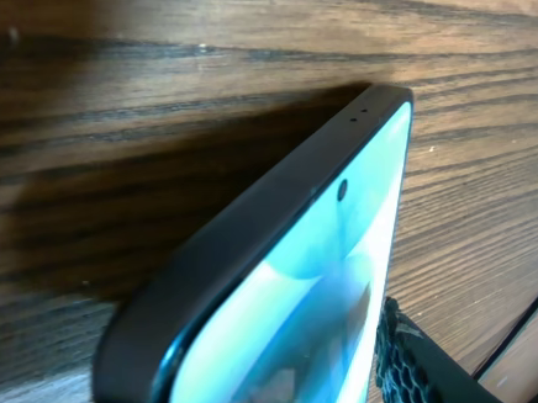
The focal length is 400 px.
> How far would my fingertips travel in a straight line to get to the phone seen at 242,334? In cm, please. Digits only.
4.7
